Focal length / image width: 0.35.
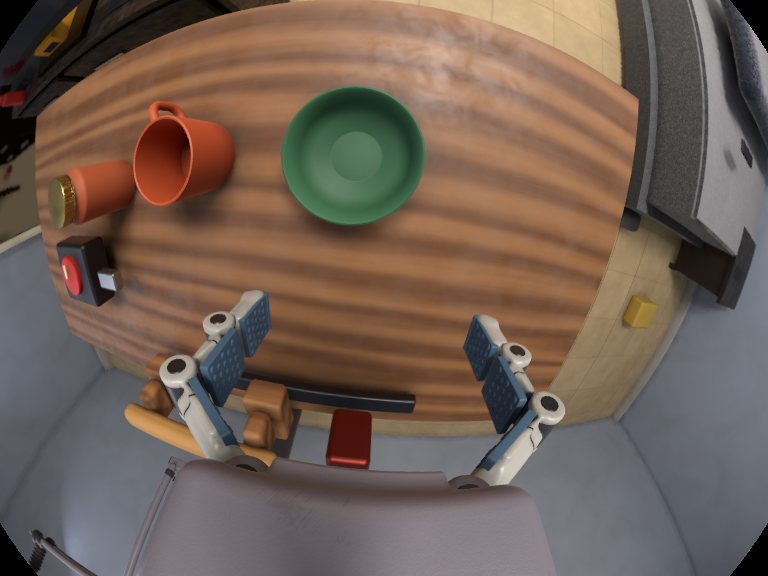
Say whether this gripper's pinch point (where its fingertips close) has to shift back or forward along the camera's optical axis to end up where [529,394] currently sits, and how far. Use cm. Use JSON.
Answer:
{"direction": "back", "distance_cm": 5.1}

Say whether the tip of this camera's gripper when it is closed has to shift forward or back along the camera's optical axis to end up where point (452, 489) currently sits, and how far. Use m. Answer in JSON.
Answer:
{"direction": "back", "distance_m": 0.095}

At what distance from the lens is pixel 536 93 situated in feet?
0.721

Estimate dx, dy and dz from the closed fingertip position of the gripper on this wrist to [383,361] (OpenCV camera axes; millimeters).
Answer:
(7, 88, 240)

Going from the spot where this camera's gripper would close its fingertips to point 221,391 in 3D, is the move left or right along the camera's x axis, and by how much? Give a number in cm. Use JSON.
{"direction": "left", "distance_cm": 5.4}

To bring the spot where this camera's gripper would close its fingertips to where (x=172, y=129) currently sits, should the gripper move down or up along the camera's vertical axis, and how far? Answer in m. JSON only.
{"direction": "up", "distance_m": 0.189}

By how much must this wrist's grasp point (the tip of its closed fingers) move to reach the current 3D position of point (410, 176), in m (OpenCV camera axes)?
(0.032, -0.121, 0.098)

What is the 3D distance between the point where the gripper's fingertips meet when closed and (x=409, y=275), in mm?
189

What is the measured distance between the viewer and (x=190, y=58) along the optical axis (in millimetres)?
189

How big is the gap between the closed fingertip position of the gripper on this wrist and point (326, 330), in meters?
0.231

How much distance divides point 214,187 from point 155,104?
0.125 m

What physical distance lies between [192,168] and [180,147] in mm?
111

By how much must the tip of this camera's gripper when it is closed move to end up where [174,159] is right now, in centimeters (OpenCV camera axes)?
(-24.5, -17.2, 9.3)

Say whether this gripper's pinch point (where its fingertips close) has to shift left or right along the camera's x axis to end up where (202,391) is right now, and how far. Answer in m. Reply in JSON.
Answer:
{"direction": "left", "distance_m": 0.050}

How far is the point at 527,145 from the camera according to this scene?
249mm

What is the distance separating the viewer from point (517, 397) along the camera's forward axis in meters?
0.084

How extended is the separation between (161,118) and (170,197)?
0.286ft

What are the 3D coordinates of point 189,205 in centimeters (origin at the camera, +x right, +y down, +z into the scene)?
(-25.2, -10.7, 27.7)

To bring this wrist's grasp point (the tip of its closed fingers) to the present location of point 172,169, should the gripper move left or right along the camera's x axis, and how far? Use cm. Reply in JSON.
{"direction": "left", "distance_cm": 24.5}

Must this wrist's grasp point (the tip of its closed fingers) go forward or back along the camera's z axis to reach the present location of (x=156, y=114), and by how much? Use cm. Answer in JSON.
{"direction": "forward", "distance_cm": 2.5}
